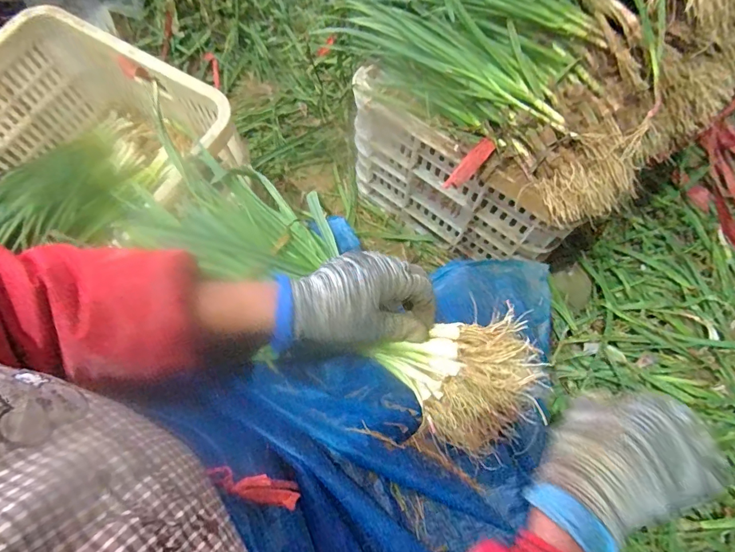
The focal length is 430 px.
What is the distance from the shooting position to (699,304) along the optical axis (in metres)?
0.702

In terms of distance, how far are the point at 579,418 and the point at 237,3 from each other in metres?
1.192

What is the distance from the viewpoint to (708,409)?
0.643m

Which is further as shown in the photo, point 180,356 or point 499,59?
point 499,59

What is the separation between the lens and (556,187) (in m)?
0.566

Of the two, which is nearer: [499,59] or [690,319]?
[499,59]

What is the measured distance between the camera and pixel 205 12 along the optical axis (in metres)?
1.072

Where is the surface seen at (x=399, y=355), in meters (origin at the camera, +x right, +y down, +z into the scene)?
(0.029, 0.073, 0.390)

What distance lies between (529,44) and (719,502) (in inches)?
31.72

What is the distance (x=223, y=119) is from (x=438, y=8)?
35.3cm

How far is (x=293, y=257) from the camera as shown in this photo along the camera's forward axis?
417 mm

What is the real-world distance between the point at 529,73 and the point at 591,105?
0.093m

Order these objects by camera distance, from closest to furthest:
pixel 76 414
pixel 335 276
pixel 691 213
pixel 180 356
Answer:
pixel 76 414 → pixel 180 356 → pixel 335 276 → pixel 691 213

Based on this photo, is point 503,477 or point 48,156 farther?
point 48,156

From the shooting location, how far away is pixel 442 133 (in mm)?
631

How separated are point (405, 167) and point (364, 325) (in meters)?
0.475

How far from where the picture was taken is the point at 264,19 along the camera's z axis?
42.54 inches

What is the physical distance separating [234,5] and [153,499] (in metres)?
1.196

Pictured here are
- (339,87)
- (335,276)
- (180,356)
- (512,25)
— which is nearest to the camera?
(180,356)

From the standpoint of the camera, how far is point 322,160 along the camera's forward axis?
39.06 inches

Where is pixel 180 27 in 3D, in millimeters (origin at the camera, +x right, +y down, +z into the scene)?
(-468, -622, 1070)

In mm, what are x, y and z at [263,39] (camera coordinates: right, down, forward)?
(-263, -598, 1081)

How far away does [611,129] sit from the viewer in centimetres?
55.0
